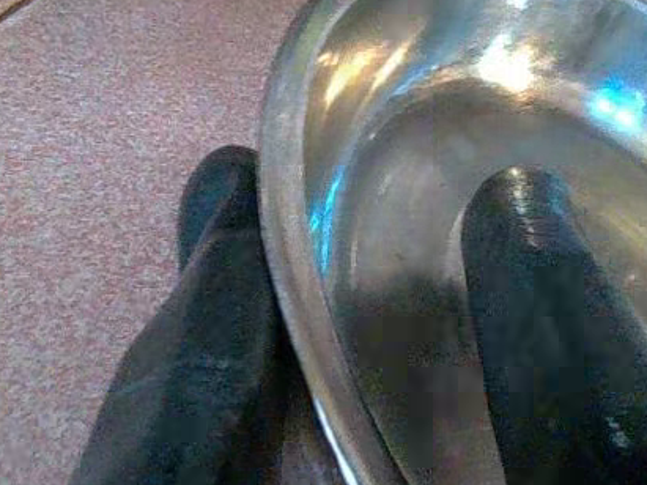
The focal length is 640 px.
Operator: Range to the point at column 263, row 386 (m)? Leave out the unit.
Robot: 0.064
Operator: Range to the point at column 343, row 148 (m)? Leave out the unit.
Robot: 0.127
Operator: Would the point at column 452, row 139 be farther from the viewpoint than the point at column 325, row 24?
Robot: Yes
Operator: Find the depth of the point at column 402, row 260. I need it in m. Leave out the unit.
Robot: 0.119
Operator: What's the range from the camera to the point at column 282, row 424 (m)? Leave out the unit.
Robot: 0.072
